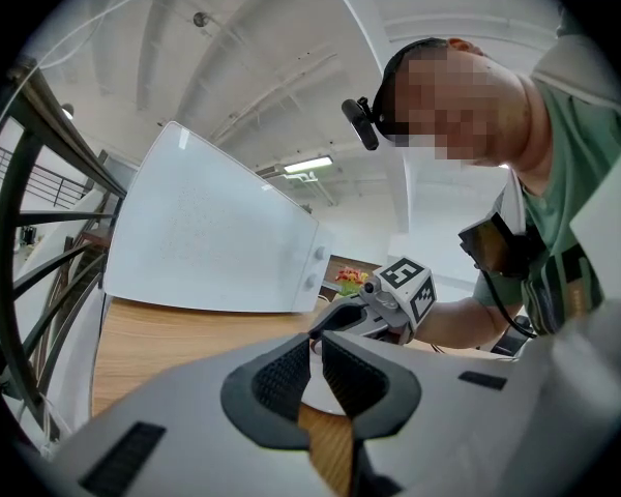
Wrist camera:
Between the spot at (412, 266) and the spot at (214, 120), what's closest to the camera? Return JSON. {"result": "spot at (412, 266)"}
what depth is the spot at (184, 203) at
Use m. Return JSON. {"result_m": 0.17}
Checking: how far is the spot at (352, 202) from my camera right now in m? Return JSON. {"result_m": 3.83}
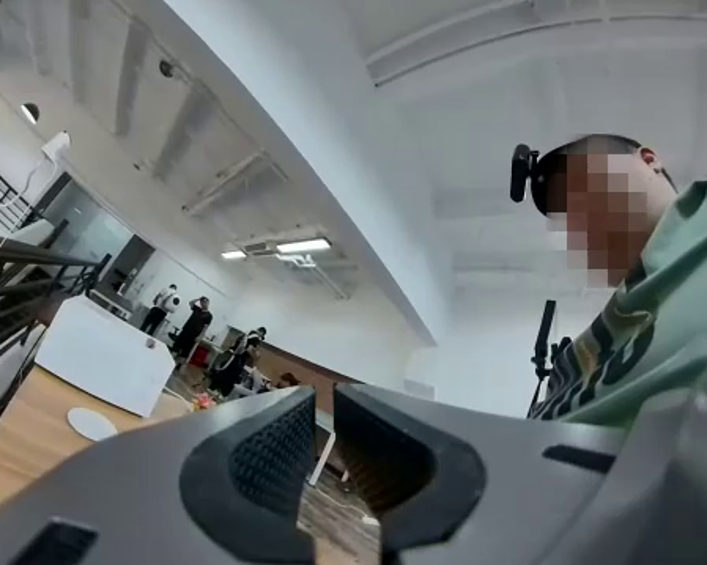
Between the spot at (172, 260) and the spot at (391, 66), what's closest to the camera? Return JSON. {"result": "spot at (391, 66)"}
what depth is the spot at (120, 210) at
Use m. Return JSON. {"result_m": 4.11}
Checking: how far is the spot at (115, 194) from my camera right now in m? Return JSON. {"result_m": 3.95}
